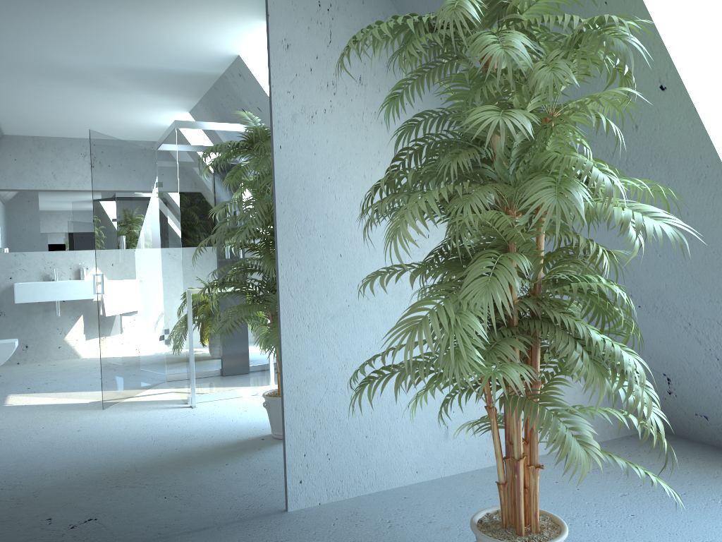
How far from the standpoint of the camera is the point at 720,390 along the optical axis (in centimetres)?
295

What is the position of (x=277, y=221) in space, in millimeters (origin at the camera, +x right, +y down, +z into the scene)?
(-350, -205, 2619)

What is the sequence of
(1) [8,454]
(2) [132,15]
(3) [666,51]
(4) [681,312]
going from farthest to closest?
(4) [681,312] > (2) [132,15] > (1) [8,454] > (3) [666,51]

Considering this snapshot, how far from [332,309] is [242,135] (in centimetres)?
82

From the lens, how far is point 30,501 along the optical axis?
2243mm

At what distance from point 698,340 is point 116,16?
2801 millimetres

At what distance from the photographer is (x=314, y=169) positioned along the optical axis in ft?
8.82

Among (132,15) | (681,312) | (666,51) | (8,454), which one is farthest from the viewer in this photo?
(681,312)

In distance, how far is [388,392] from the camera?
2.86m

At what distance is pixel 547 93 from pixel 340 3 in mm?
1395

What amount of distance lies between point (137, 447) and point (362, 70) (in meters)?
1.83

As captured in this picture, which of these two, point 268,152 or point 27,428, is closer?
point 27,428

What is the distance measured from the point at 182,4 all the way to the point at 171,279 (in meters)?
1.08

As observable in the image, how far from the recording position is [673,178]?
2340 millimetres

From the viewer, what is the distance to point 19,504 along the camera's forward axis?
223cm

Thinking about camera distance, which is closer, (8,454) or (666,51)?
(666,51)

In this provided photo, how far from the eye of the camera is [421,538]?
93.2 inches

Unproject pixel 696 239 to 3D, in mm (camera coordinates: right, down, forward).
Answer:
(1317, -123, 2451)

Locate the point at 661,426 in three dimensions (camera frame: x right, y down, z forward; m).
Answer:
(0.79, 0.41, 1.65)

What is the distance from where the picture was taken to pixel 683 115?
2132 mm

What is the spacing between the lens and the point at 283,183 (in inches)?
103

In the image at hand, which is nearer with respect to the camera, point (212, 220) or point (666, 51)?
point (666, 51)

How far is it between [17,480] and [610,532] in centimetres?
218
